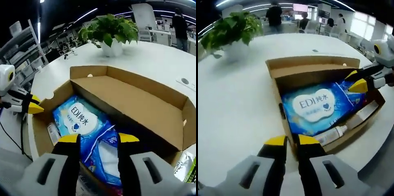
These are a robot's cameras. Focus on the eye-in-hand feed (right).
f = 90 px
[request] What's the camera's distance to the white tube at (332, 134)? A rough figure will do.
[reply] 16cm
[request] How far apart, point to point, are the white tube at (332, 134) and the brown shoe box at (281, 87)? A rough figure will do.
[reply] 15cm
[request] Depth estimate for the surface at (226, 98), please. A rough figure will do.
[reply] 23cm
